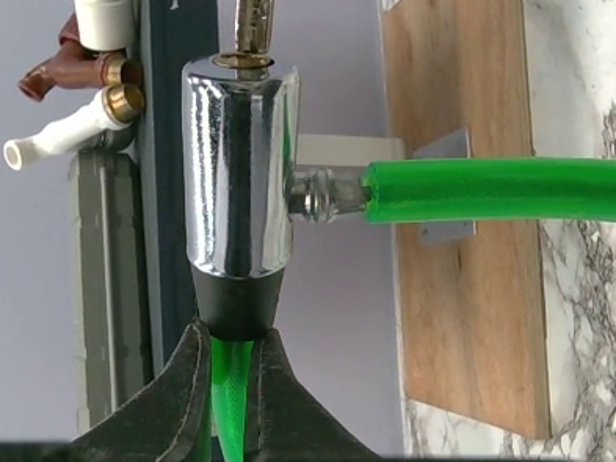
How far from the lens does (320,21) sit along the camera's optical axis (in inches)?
29.79

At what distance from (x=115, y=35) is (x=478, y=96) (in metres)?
0.32

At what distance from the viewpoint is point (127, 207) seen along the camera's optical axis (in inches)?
16.33

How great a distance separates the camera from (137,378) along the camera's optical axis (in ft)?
1.26

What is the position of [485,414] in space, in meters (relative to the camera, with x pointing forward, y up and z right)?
(0.558, -0.166, 0.160)

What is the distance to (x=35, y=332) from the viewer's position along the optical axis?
2.005ft

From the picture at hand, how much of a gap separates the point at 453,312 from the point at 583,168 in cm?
49.7

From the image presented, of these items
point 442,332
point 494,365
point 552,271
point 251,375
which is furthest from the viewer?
point 442,332

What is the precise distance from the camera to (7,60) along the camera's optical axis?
24.68 inches

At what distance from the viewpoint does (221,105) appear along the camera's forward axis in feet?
0.35

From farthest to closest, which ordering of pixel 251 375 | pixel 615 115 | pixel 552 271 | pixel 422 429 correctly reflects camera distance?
pixel 422 429, pixel 552 271, pixel 615 115, pixel 251 375

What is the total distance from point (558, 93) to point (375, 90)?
0.30 m

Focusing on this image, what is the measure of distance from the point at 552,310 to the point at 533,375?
54 millimetres

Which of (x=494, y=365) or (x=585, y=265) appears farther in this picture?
(x=494, y=365)

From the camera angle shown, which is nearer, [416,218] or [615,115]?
[416,218]

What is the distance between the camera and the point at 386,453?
0.72 meters

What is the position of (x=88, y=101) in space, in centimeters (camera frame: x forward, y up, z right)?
(64.3, 13.8, -23.3)

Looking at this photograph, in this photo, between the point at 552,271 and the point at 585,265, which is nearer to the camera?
the point at 585,265

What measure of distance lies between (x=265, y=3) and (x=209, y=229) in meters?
0.04

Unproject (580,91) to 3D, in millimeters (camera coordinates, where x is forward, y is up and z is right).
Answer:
(469, 101, 199)

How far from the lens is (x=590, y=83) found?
1.511 ft

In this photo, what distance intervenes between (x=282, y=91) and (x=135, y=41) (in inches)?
13.31

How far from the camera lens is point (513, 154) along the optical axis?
523 mm
